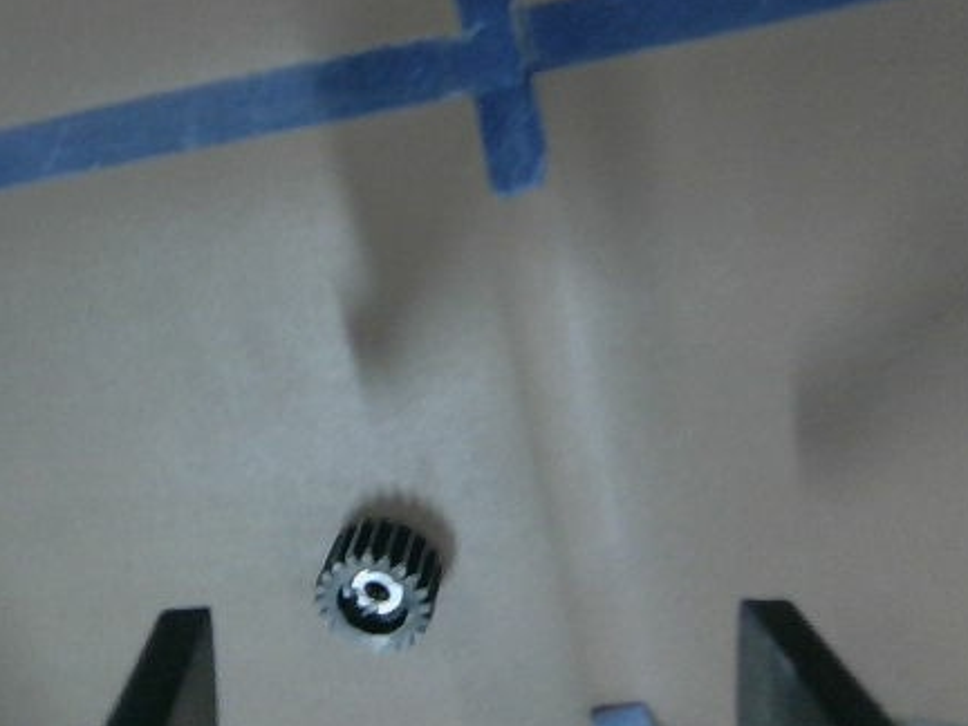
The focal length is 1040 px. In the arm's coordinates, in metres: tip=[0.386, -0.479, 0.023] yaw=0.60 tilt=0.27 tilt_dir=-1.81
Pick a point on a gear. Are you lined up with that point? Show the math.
Gear: pixel (384, 579)
Going straight down, the gripper lands at: (494, 537)
Gap right in the image ≈ -0.020 m
Gap up in the image ≈ -0.006 m
Image right, in the arm's axes = (cos(yaw), sin(yaw)) = (cos(0.60), sin(0.60)) = (0.825, 0.565)
Image up, in the arm's axes = (-sin(yaw), cos(yaw)) = (-0.565, 0.825)
Move = gap right × image right + gap up × image up = -0.020 × (0.825, 0.565) + (-0.006) × (-0.565, 0.825) = (-0.013, -0.016) m
Goal = tip + move = (0.386, -0.479) + (-0.013, -0.016) = (0.373, -0.495) m
Length of the move = √((-0.013)² + (-0.016)²) = 0.021 m
Lined up (within 0.02 m)? 0.021 ≥ 0.02, so no
